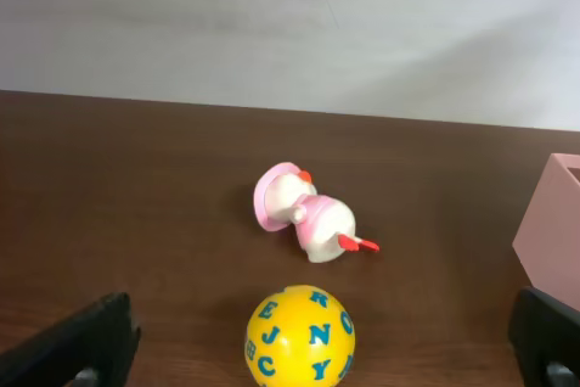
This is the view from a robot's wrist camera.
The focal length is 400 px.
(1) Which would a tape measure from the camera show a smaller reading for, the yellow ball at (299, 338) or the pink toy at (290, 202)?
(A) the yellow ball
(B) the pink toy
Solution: A
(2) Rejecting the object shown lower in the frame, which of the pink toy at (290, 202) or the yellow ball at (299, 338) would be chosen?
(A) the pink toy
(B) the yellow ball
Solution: A
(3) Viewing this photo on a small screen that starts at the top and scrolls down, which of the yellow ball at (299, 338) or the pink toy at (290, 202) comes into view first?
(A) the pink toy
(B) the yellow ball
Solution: A
